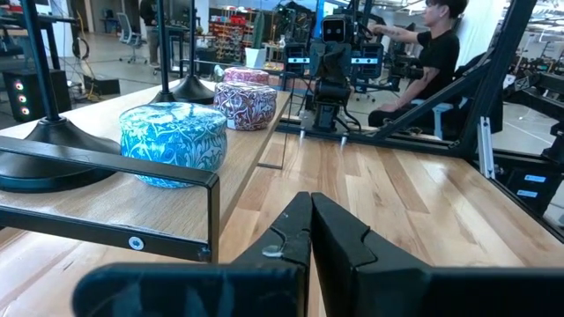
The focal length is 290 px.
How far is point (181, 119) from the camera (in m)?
0.176
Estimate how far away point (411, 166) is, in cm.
65.0
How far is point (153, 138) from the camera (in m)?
0.164
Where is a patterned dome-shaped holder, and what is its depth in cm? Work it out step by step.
Position in the image: (173, 131)
Edge pixels: (119, 123), (226, 141)
Size in the image = √((226 − 119)² + (141 − 123)²) = 109 px
Physical size ≈ 6.5 cm
Distance from the camera = focal length × physical size ÷ size in the image = 290 × 6.5 ÷ 109 = 17.3 cm
